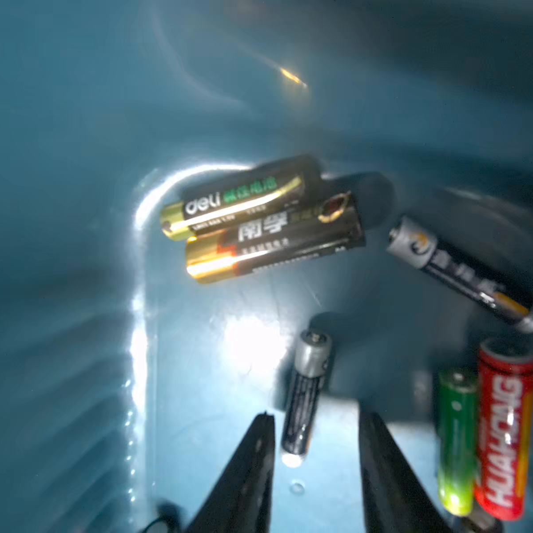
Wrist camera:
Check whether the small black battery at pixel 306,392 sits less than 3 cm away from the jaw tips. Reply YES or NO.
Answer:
YES
